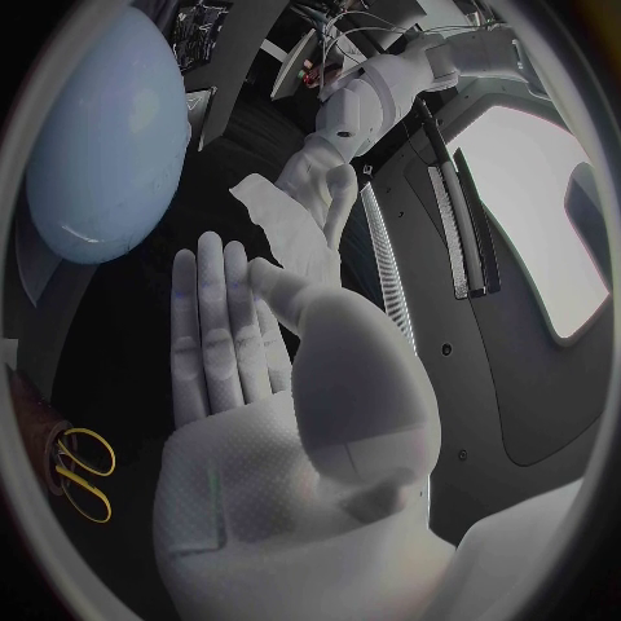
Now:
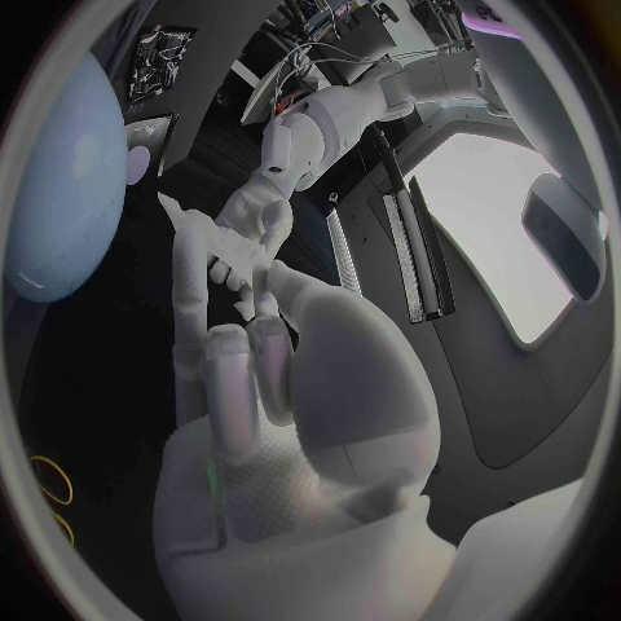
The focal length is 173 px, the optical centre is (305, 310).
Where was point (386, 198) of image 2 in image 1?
[431, 170]
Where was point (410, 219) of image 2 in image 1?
[456, 191]
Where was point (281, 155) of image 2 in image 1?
[352, 120]
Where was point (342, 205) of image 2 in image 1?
[376, 178]
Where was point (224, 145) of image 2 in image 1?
[254, 122]
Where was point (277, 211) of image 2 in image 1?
[344, 175]
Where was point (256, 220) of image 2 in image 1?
[318, 185]
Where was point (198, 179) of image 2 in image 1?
[232, 156]
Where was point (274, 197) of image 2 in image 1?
[337, 162]
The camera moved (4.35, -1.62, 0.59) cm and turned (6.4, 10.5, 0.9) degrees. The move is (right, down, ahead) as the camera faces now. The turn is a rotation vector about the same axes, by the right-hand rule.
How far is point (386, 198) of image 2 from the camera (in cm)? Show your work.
Match in image 1: (431, 170)
Lens distortion: too large to triangulate
Estimated depth: about 50.6 cm
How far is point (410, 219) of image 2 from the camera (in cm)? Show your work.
Match in image 1: (456, 191)
Lens distortion: too large to triangulate
Estimated depth: about 45.3 cm
